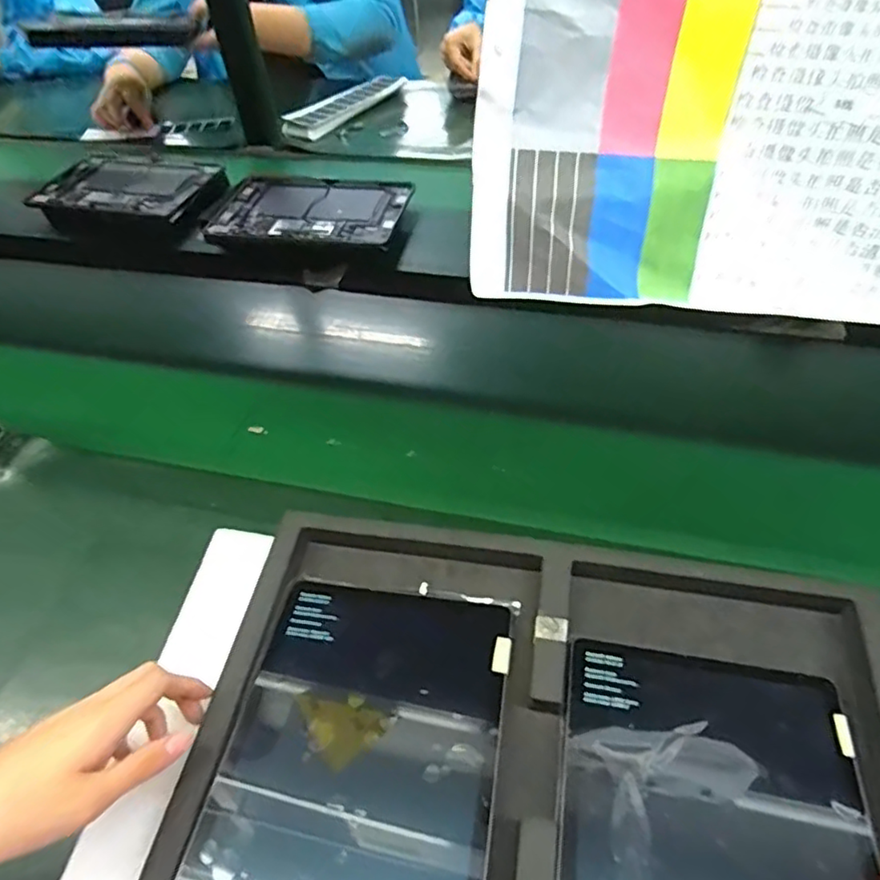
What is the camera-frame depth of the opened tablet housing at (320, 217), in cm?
88.0
